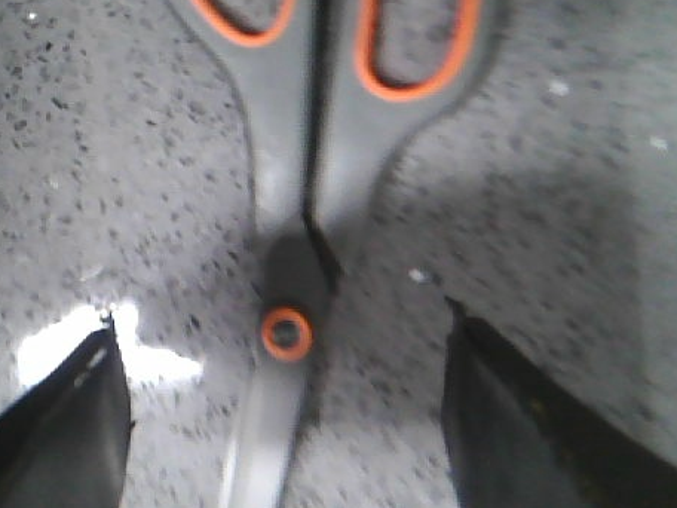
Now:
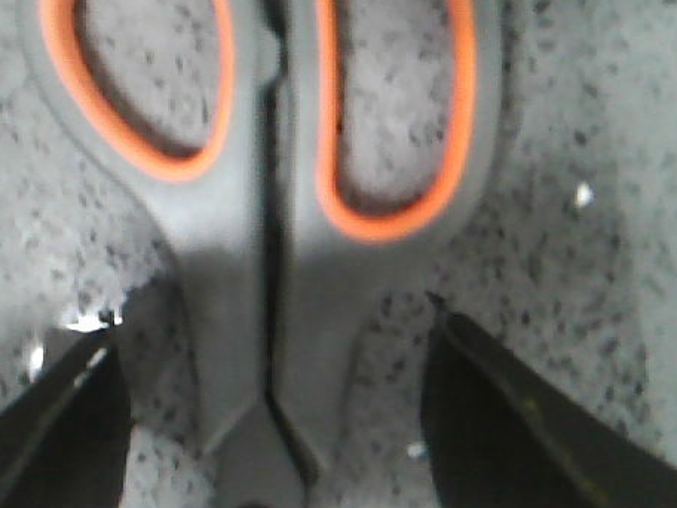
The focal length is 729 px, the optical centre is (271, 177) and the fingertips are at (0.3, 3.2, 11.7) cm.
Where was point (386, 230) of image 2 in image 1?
[403, 96]
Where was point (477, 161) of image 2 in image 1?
[476, 51]
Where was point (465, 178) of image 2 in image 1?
[467, 61]
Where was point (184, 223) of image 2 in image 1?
[252, 80]
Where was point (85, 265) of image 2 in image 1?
[172, 117]
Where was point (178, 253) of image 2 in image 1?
[246, 104]
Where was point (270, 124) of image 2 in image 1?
[323, 18]
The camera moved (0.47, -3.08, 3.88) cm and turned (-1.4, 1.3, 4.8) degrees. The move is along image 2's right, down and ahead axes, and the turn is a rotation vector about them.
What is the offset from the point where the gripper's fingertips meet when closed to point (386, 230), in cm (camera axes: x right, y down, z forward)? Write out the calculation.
In image 1: (403, 96)
Lens distortion: small
Corrected for the turn = (403, 96) rotated by (1.4, -1.3, -4.8) degrees = (378, 68)
Disparity in y = 68 − 230 = -162 px
Pixels from centre = 68 − 177 = -109 px
Depth = (focal length × move down − pixels from centre × move ahead) / disparity = (729 × (-3.08) − (-109) × 3.88) / (-162) = (-2245.32 − (-422.92)) / (-162) = -1822.4 / (-162) = 11.2 cm
Right of the camera = (x − centre x) × depth / focal length = (386 − 271) × 11.2 / 729 = 1.8 cm
Down from the camera = (y − centre y) × depth / focal length = (230 − 177) × 11.2 / 729 = 0.8 cm
Offset = (right, down, depth) − fingertips = (1.8, 0.8, 11.2) − (0.3, 3.2, 11.7) = (1.5, -2.4, -0.5) cm
Would the fingertips close on that exact spot? no
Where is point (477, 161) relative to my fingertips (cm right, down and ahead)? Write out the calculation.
In image 1: (476, 51)
Lens distortion: small
Corrected for the turn = (476, 51) rotated by (1.4, -1.3, -4.8) degrees = (447, 17)
Disparity in y = 17 − 161 = -144 px
Pixels from centre = 17 − 177 = -160 px
Depth = (focal length × move down − pixels from centre × move ahead) / disparity = (729 × (-3.08) − (-160) × 3.88) / (-144) = (-2245.32 − (-620.8)) / (-144) = -1624.52 / (-144) = 11.3 cm
Right of the camera = (x − centre x) × depth / focal length = (477 − 271) × 11.3 / 729 = 3.2 cm
Down from the camera = (y − centre y) × depth / focal length = (161 − 177) × 11.3 / 729 = -0.2 cm
Offset = (right, down, depth) − fingertips = (3.2, -0.2, 11.3) − (0.3, 3.2, 11.7) = (2.9, -3.4, -0.4) cm
Would the fingertips close on that exact spot? no
